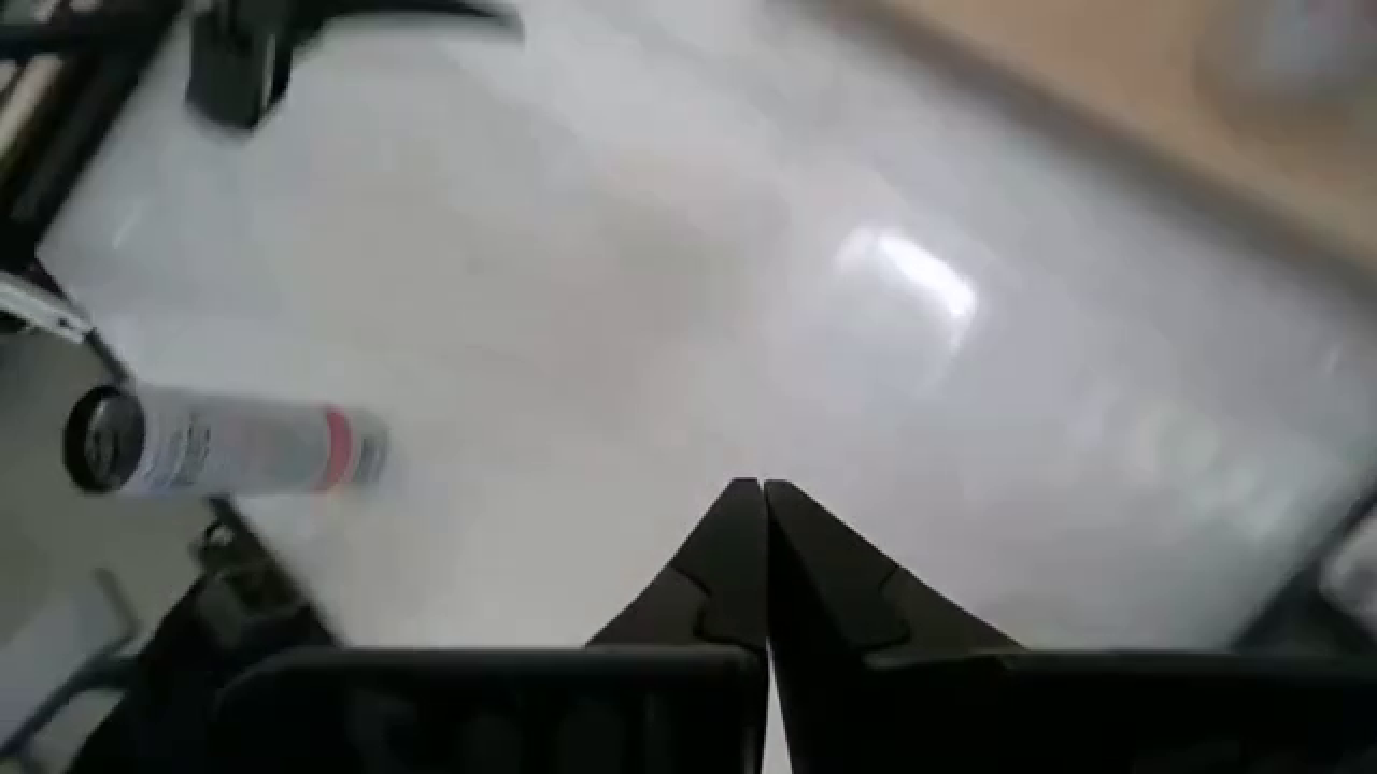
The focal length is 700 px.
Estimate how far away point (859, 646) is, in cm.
6.0
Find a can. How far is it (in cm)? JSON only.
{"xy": [155, 439], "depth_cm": 33.3}
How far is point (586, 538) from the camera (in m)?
0.42
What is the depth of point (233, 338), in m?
0.53
